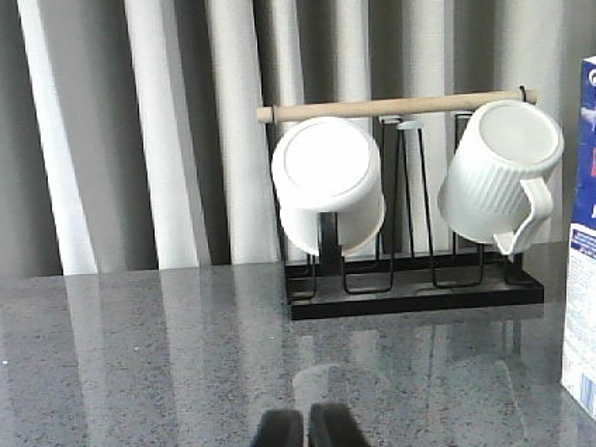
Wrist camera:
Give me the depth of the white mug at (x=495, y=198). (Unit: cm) approx. 55.1 cm
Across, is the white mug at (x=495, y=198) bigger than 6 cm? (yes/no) yes
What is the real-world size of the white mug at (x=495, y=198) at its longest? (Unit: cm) approx. 11.9 cm
